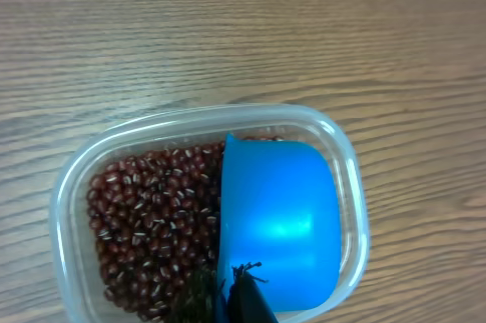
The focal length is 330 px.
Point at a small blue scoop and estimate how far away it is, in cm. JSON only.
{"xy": [279, 206], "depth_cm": 11.7}
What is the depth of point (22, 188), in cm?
19.8
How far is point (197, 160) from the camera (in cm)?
17.9
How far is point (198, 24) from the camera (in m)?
0.234
